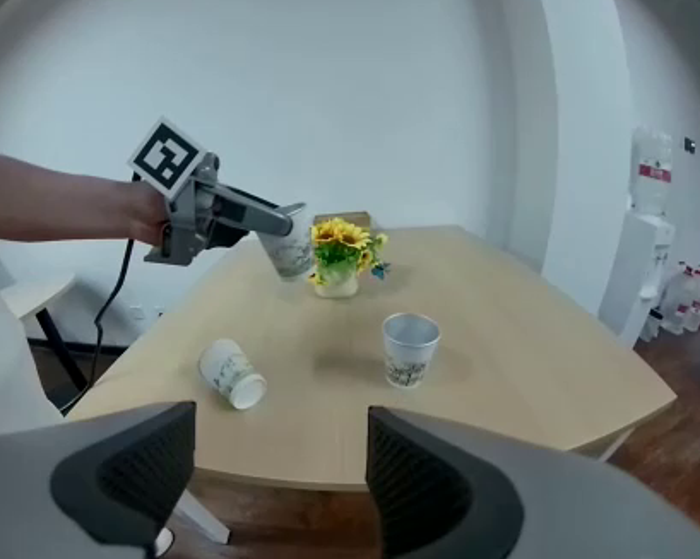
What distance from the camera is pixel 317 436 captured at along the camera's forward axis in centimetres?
28.1

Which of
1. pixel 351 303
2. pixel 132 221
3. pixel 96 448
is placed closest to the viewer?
pixel 96 448

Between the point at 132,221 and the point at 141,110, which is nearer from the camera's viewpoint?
the point at 132,221

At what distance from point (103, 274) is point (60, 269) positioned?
1.335 ft

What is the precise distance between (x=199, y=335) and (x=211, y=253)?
0.785 meters

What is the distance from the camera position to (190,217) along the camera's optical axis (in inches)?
8.89

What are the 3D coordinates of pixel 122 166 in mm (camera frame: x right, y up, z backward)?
(-1049, 567, -863)

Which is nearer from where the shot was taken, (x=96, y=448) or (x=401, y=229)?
(x=96, y=448)

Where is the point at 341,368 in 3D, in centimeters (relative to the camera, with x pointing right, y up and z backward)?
(-1.0, -13.6, -38.9)

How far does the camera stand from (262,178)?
39.11 inches

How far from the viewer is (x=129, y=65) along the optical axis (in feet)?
2.229

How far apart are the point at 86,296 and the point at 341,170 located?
67.48 inches

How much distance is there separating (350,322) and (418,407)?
0.217 metres

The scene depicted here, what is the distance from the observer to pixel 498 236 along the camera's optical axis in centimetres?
120.0

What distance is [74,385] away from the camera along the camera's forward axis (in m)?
0.998

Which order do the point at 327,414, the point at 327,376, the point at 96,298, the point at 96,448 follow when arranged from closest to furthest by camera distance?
the point at 96,448 → the point at 327,414 → the point at 327,376 → the point at 96,298

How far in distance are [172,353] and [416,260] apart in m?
0.686

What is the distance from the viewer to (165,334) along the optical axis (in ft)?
1.443

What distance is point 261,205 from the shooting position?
10.62 inches

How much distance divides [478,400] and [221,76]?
1273 mm

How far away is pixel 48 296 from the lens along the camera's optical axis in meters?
0.676

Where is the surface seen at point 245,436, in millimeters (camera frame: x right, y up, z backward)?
(-118, -196, -269)

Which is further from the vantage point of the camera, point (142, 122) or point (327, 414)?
point (142, 122)
